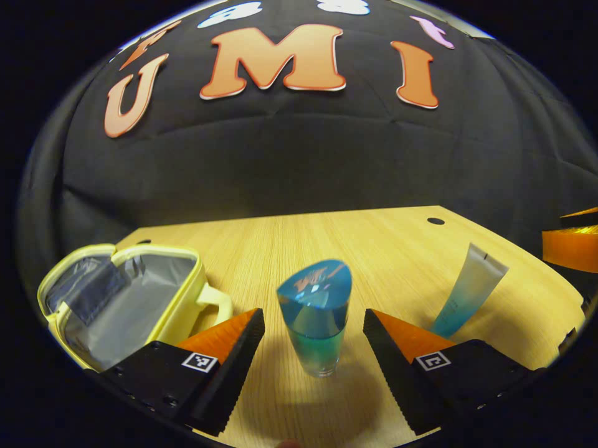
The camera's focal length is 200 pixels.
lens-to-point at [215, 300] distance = 21.7 centimeters
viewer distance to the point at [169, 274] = 27.2 centimeters
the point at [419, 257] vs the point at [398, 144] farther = The point at [398, 144]
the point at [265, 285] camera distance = 29.5 centimeters
